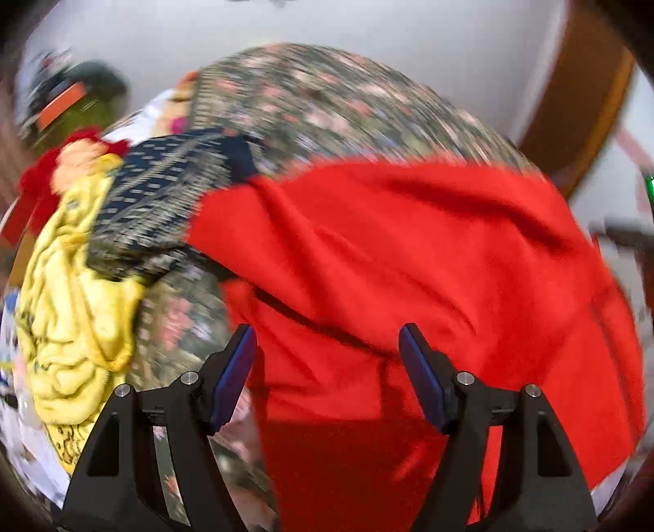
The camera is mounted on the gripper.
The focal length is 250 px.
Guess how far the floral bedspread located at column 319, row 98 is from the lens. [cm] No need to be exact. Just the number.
37
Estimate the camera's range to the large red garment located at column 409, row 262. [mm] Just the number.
190
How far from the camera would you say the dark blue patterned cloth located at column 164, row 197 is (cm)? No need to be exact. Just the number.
25
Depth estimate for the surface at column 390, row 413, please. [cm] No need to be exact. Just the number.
14
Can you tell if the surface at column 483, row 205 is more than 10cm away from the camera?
yes
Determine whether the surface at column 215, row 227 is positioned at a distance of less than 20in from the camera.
yes
